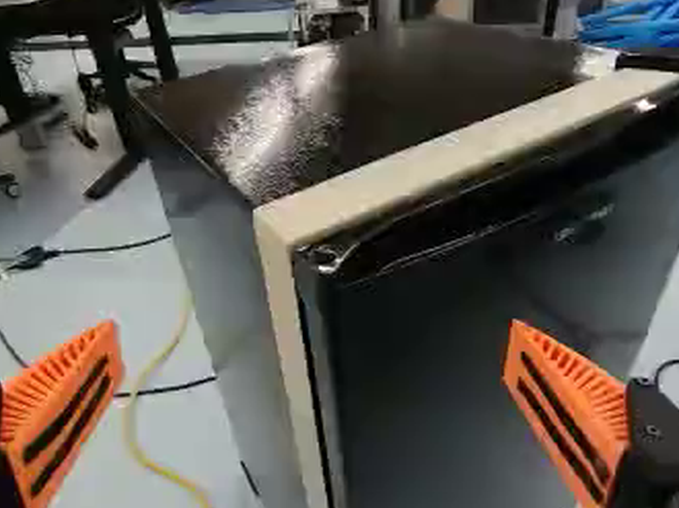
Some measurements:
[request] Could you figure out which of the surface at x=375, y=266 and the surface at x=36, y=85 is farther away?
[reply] surface at x=36, y=85
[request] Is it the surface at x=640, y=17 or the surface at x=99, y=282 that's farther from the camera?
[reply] surface at x=640, y=17
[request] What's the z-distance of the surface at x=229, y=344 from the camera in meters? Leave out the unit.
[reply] 0.58
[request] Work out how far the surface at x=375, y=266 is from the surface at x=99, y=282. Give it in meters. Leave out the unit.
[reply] 1.50
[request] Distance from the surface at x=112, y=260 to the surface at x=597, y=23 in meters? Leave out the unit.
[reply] 3.22
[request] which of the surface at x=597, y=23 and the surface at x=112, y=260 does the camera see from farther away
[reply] surface at x=597, y=23
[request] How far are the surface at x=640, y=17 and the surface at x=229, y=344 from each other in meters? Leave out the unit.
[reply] 3.56
